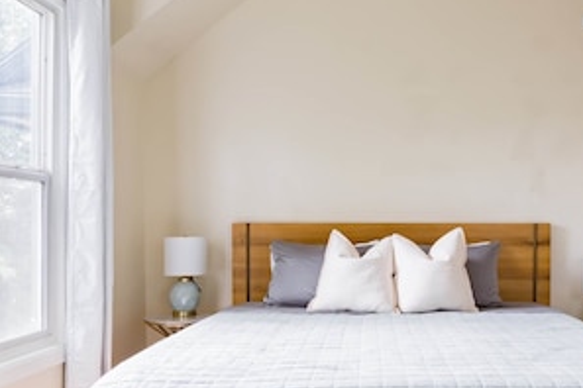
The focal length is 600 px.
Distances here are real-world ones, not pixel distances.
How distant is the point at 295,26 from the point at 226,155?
0.92 meters

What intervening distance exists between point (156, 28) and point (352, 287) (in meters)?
1.87

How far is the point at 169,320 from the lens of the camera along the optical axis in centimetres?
360

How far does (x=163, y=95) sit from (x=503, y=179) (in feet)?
7.17

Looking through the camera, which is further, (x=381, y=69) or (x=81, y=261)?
(x=381, y=69)

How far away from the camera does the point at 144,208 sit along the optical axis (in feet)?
12.8

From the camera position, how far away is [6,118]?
2854 millimetres

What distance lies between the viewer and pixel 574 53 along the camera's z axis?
355 cm

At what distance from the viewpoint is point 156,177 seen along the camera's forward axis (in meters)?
3.94

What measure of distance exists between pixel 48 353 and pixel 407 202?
2.07 meters

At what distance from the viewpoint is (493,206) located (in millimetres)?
3574

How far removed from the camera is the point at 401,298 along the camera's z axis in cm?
299

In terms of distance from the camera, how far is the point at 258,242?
12.3 feet

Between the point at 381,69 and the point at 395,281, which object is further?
the point at 381,69

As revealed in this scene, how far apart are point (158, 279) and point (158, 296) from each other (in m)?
0.11

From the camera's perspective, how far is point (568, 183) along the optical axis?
3.51 metres

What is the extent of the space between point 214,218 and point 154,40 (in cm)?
111

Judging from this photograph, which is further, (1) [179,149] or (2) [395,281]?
(1) [179,149]

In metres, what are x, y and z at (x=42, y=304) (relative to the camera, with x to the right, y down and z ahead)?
(-1.15, 0.53, 3.05)

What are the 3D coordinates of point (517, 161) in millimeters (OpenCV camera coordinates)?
(1419, -205, 3564)

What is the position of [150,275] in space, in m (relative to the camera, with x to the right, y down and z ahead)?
(-0.85, 0.51, 3.90)
